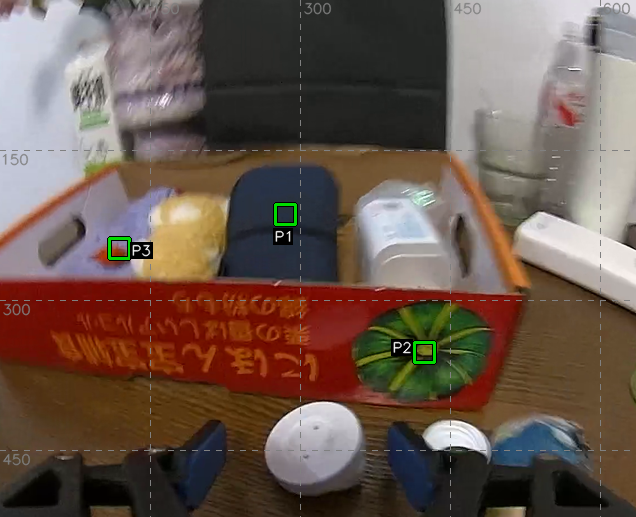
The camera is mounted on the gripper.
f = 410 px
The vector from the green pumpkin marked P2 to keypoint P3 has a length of 0.228 metres.
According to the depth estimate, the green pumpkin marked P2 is 0.168 metres from the camera.
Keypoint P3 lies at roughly 0.283 metres from the camera.
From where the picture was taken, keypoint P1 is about 0.249 metres away.
